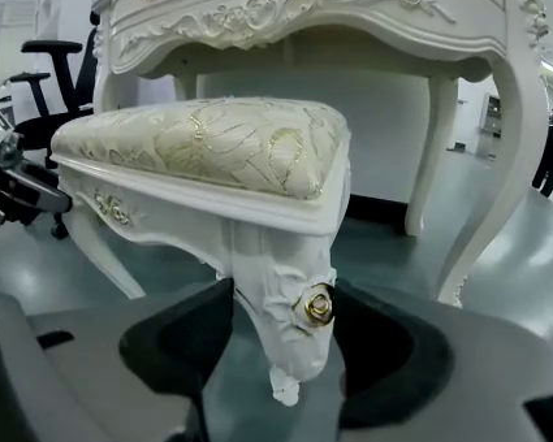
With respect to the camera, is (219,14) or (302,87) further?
(302,87)

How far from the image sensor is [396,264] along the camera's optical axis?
558 mm

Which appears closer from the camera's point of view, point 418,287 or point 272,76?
point 418,287

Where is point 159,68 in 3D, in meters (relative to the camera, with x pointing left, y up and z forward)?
(0.403, 0.490, 0.483)

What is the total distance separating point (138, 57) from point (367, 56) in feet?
1.903

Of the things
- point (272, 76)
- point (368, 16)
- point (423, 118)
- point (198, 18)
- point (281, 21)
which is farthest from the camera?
point (272, 76)

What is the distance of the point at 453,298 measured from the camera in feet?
1.067

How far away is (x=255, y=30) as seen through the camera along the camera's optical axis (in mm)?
207

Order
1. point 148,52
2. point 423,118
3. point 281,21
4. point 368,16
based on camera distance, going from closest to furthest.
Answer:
point 368,16
point 281,21
point 148,52
point 423,118

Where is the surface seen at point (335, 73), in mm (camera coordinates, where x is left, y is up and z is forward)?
(-187, 465, 503)

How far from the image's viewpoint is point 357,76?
48.6 centimetres

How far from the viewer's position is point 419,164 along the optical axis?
53.3 cm

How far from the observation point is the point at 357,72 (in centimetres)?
47.8

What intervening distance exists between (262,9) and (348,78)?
430 millimetres

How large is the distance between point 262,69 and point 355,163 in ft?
1.554

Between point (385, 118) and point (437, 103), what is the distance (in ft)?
0.560

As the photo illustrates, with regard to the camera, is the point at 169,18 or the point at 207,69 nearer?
the point at 169,18

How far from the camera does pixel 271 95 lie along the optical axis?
2.026ft

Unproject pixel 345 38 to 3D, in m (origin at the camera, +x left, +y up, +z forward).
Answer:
(-0.192, 0.502, 0.387)

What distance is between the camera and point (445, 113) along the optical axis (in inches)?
15.47

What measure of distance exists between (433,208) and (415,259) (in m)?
0.419

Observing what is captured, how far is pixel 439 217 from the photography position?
2.409 ft

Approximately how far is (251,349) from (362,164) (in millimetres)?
639
